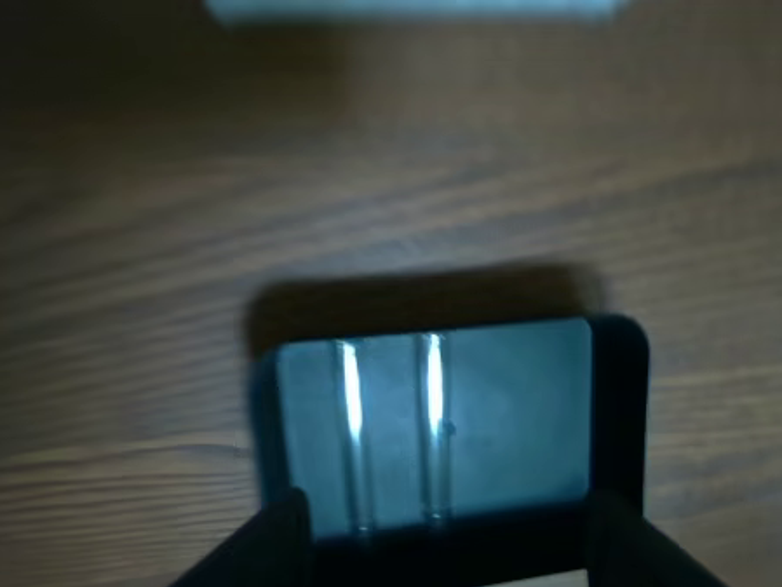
How far sideways must you move the gripper to be aligned with the tray at (613, 418) (centimetres)? A rough figure will do. Positive means left.
-8
How far forward, along the gripper's axis, is the tray at (613, 418) from the tips of the jaws (centimetres)? A rough figure will do.
18
